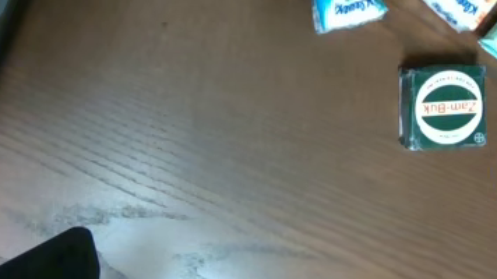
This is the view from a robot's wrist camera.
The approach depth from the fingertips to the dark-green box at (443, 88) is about 0.237 m.
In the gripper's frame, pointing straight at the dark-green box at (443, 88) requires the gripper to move down.
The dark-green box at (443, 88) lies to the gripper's right.
